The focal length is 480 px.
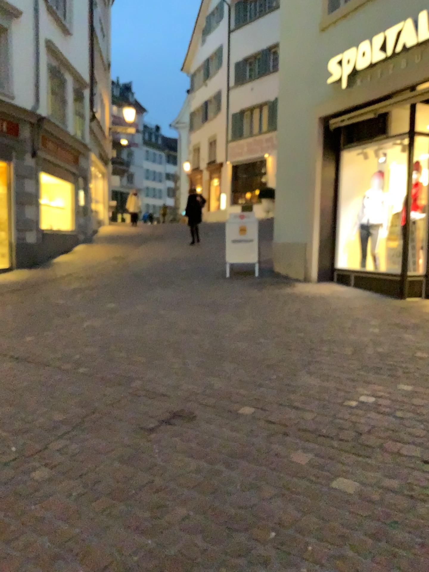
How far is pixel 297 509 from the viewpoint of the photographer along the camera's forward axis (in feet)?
6.32

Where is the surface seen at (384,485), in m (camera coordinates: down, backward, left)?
(0.87, -2.05, -0.73)

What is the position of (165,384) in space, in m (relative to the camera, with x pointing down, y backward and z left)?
(0.73, -3.39, 0.34)

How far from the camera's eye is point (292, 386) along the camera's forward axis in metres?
3.19

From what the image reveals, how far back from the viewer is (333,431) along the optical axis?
255 centimetres

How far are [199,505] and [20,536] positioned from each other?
0.72 meters

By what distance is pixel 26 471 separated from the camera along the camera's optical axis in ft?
7.84

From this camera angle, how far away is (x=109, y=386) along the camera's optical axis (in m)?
3.42

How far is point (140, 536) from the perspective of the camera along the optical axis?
1.84 meters

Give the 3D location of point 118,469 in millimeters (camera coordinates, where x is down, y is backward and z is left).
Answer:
(912, -2322, 458)

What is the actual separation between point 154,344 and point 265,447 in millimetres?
2119

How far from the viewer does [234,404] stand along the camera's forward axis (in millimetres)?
2967

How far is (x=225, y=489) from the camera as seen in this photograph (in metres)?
2.09

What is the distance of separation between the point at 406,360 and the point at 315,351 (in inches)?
27.4

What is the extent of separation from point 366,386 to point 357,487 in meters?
1.16

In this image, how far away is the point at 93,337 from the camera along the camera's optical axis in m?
4.70

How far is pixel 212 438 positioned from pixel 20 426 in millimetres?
1208
